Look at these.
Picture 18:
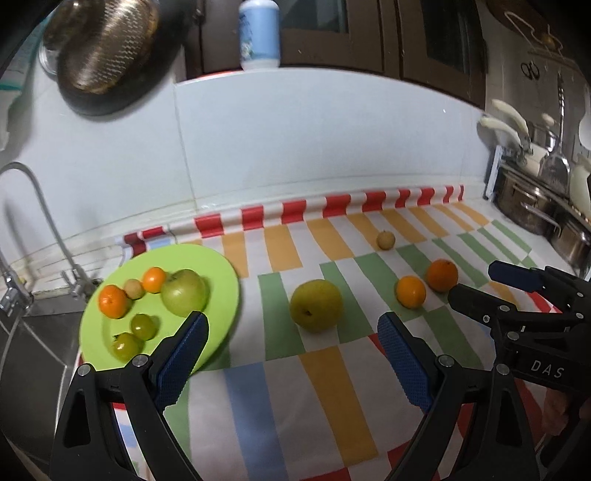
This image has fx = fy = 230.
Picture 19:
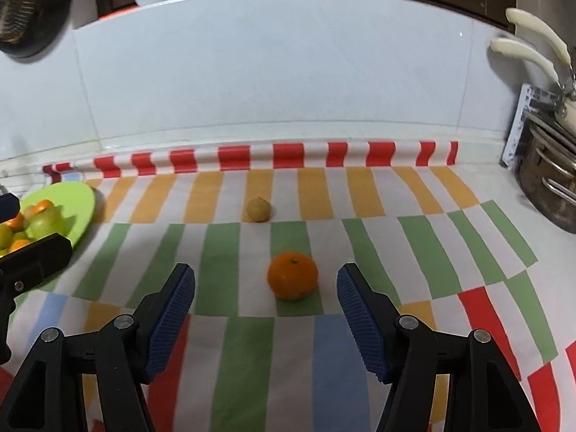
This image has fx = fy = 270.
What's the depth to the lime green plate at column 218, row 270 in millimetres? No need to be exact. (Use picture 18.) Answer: about 264 mm
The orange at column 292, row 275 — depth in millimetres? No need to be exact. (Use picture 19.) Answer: about 208 mm
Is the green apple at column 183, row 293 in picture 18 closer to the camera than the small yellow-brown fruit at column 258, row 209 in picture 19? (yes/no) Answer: yes
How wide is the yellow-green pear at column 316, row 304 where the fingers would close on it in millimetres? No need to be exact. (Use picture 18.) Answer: about 49 mm
